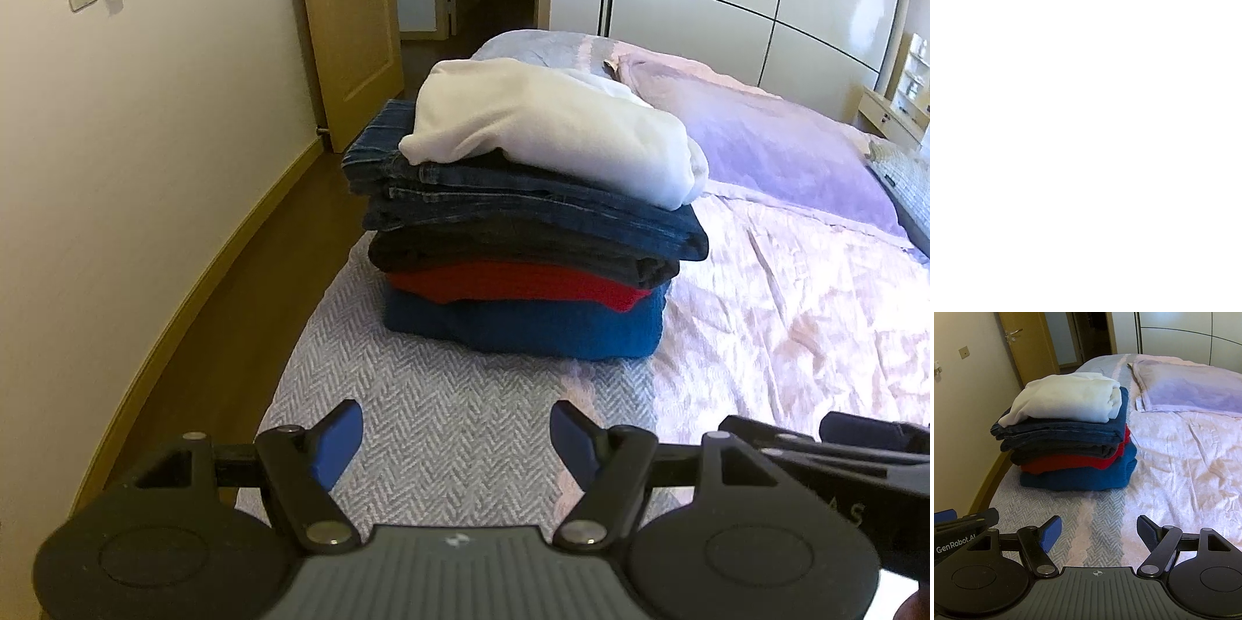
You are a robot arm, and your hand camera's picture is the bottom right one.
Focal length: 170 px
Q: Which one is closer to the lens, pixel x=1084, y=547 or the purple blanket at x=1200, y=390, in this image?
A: Pixel x=1084, y=547 is in front.
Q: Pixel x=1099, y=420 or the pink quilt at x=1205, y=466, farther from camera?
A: Looks like the pink quilt at x=1205, y=466.
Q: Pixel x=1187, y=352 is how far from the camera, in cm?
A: Close to 155.5 cm.
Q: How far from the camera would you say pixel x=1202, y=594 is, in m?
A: 0.035 m or so.
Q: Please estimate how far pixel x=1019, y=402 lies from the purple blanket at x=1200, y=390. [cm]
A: approx 63.9 cm
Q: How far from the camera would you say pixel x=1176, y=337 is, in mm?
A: Around 1451 mm.
